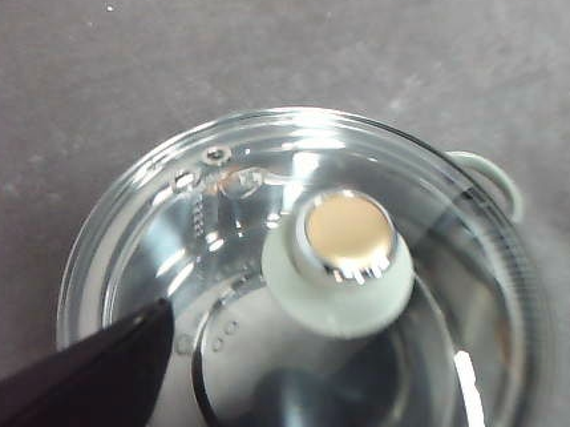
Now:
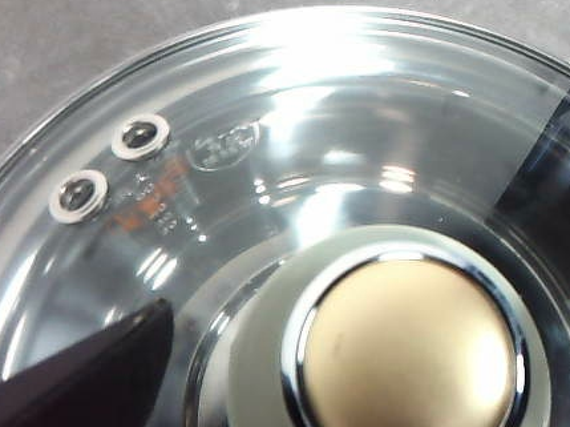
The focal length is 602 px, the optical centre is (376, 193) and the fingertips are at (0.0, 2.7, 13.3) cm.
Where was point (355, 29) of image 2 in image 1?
[326, 122]
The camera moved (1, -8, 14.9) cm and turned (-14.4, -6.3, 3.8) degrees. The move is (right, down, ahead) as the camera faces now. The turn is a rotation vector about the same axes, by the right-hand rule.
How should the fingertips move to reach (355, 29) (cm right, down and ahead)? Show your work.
In image 1: (326, 122)
Lens distortion: small
With the camera's turn undone = (326, 122) rotated by (14.4, 6.3, -3.8) degrees = (381, -38)
Parallax in y = -38 - 29 = -67 px
Pixels from centre = -38 - 193 = -231 px
Depth = (focal length * move down - pixels from centre * move ahead) / parallax = (602 * (-8) - (-231) * 14.9) / (-67) = (-4816 - (-3441.9)) / (-67) = -1374.1 / (-67) = 20.5 cm
Right of the camera = (x - centre x) * depth / focal length = (355 - 376) * 20.5 / 602 = -0.7 cm
Down from the camera = (y - centre y) * depth / focal length = (29 - 193) * 20.5 / 602 = -5.6 cm
From the fingertips = (right, down, depth) - fingertips = (-0.7, -5.6, 20.5) - (0.0, 2.7, 13.3) = (-0.7, -8.3, 7.2) cm
Would the fingertips close on that exact spot? no
